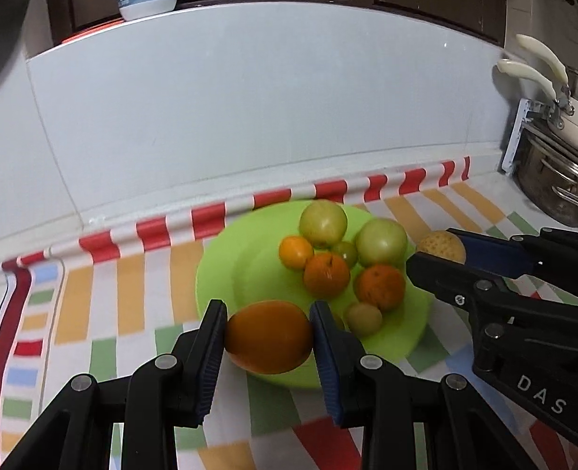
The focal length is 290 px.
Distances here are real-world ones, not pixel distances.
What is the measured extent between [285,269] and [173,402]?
22.1cm

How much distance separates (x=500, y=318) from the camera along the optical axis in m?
0.081

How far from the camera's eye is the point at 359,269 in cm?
27.8

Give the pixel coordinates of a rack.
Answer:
[514, 137]

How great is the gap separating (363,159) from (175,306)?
0.286 meters

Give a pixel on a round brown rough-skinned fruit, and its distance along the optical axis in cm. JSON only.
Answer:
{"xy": [442, 245], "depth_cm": 13.0}

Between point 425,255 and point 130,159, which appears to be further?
point 130,159

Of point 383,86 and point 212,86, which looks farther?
point 383,86

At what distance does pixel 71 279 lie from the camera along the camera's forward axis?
0.268 m

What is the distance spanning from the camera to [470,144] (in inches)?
16.60

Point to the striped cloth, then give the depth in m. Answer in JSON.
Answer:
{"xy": [139, 291], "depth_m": 0.262}

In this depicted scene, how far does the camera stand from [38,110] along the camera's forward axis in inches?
7.19

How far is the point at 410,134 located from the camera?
1.201ft

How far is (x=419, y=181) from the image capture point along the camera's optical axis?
1.274 ft

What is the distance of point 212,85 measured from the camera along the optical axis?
24.6cm

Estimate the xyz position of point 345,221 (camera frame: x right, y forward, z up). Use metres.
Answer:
(0.057, 0.286, 0.013)

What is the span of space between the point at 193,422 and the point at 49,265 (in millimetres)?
337

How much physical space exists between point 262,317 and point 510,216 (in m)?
0.419

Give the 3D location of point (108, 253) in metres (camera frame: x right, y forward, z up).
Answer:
(-0.209, 0.290, -0.022)

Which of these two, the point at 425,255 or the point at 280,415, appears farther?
the point at 280,415

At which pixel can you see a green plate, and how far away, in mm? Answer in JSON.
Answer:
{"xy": [224, 273], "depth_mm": 266}
